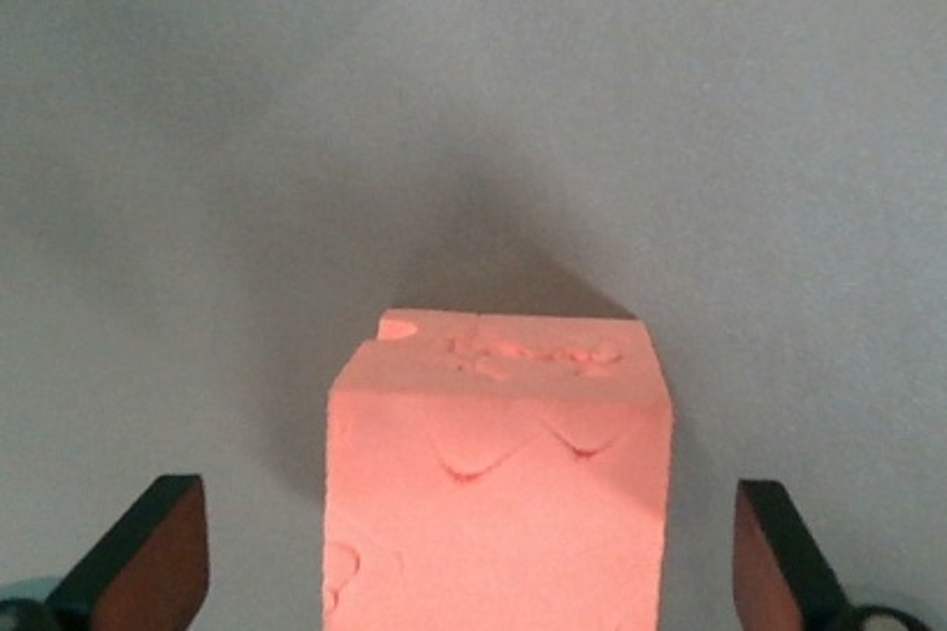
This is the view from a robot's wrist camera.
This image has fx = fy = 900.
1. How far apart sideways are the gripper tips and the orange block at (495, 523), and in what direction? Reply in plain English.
It's 0.5 centimeters right.
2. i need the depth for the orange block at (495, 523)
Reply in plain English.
Somewhere near 16.0 centimeters.
